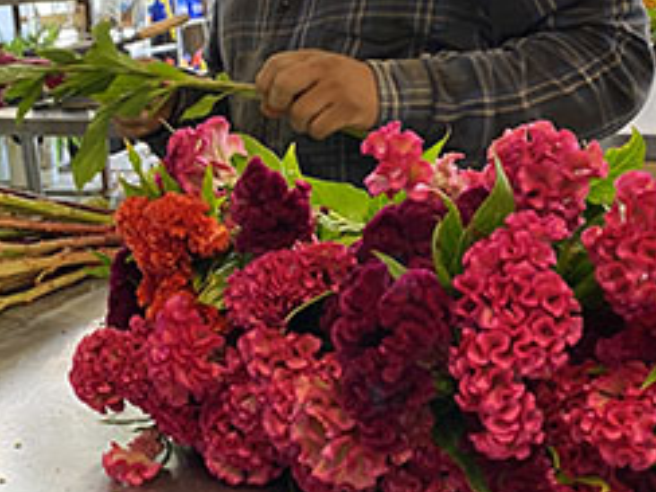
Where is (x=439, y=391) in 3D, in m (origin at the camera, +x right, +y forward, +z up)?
(0.07, 0.79, -0.09)

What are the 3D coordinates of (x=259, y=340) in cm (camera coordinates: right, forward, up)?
(-5, 86, -7)

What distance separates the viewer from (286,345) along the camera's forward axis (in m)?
0.85

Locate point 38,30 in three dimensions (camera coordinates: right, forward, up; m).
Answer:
(-1.62, 6.63, 1.21)

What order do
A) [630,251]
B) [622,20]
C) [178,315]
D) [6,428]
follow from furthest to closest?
[622,20]
[6,428]
[178,315]
[630,251]

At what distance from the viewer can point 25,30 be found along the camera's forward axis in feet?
24.9

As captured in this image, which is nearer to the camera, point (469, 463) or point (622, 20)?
point (469, 463)

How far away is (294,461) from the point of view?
885 millimetres

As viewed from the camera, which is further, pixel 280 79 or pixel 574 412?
pixel 280 79

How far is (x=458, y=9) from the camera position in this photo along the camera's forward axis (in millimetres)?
1639

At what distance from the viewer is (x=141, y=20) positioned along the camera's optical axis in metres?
9.04

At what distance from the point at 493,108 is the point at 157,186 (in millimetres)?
573

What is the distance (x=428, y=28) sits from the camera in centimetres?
164

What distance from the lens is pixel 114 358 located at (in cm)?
95

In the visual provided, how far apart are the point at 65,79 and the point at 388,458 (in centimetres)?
61

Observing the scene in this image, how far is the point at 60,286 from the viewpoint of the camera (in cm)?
147

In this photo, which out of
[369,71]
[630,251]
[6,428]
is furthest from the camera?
[369,71]

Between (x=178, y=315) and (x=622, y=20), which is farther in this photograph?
(x=622, y=20)

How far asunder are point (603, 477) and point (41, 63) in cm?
75

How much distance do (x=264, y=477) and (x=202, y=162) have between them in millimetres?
276

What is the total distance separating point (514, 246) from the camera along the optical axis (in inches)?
30.5

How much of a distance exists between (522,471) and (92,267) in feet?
2.61

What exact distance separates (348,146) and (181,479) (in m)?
0.81
